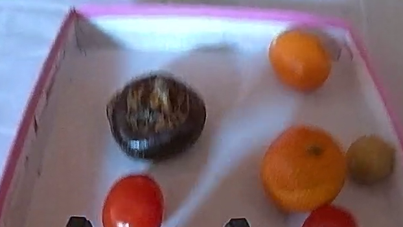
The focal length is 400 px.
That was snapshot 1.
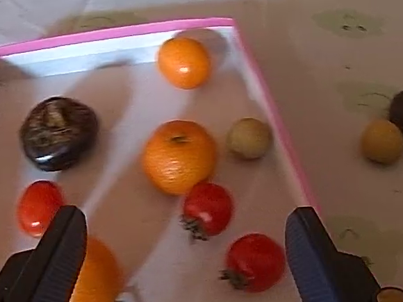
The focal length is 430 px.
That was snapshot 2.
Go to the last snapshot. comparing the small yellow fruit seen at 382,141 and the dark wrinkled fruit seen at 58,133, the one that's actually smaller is the small yellow fruit.
